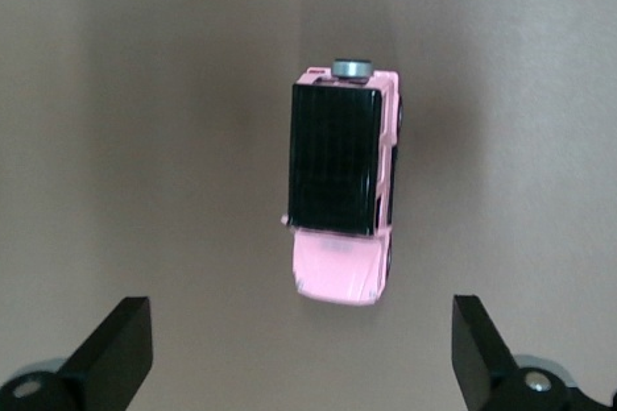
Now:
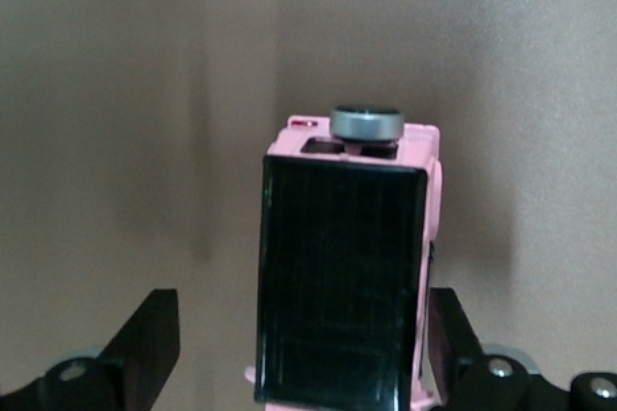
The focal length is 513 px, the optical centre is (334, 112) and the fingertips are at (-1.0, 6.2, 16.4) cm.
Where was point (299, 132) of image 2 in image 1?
[313, 74]
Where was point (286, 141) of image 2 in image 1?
[305, 78]
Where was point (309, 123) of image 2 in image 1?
[319, 71]
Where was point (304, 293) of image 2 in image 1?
[314, 160]
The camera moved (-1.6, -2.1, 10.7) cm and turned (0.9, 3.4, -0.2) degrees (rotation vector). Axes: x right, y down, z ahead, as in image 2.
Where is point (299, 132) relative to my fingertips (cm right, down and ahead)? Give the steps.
Same point in image 1: (313, 74)
Lens distortion: small
Corrected for the turn = (313, 74) rotated by (-0.9, -3.4, 0.2) degrees = (283, 82)
Parallax in y = 82 - 132 = -50 px
Pixels from centre = 82 - 112 = -30 px
Depth = (focal length * move down - pixels from centre * move ahead) / parallax = (513 * (-2.1) - (-30) * 10.7) / (-50) = (-1077.3 - (-321)) / (-50) = -756.3 / (-50) = 15.1 cm
Right of the camera = (x - centre x) * depth / focal length = (299 - 334) * 15.1 / 513 = -1.0 cm
Down from the camera = (y - centre y) * depth / focal length = (132 - 112) * 15.1 / 513 = 0.6 cm
Offset = (right, down, depth) - fingertips = (-1.0, 0.6, 15.1) - (-1.0, 6.2, 16.4) = (0.0, -5.6, -1.3) cm
Between the fingers? no
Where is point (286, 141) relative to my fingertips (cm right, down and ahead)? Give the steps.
Same point in image 1: (305, 78)
Lens distortion: small
Corrected for the turn = (305, 78) rotated by (-0.9, -3.4, 0.2) degrees = (274, 86)
Parallax in y = 86 - 141 = -55 px
Pixels from centre = 86 - 112 = -26 px
Depth = (focal length * move down - pixels from centre * move ahead) / parallax = (513 * (-2.1) - (-26) * 10.7) / (-55) = (-1077.3 - (-278.2)) / (-55) = -799.1 / (-55) = 14.5 cm
Right of the camera = (x - centre x) * depth / focal length = (286 - 334) * 14.5 / 513 = -1.4 cm
Down from the camera = (y - centre y) * depth / focal length = (141 - 112) * 14.5 / 513 = 0.8 cm
Offset = (right, down, depth) - fingertips = (-1.4, 0.8, 14.5) - (-1.0, 6.2, 16.4) = (-0.4, -5.4, -1.9) cm
Between the fingers? no
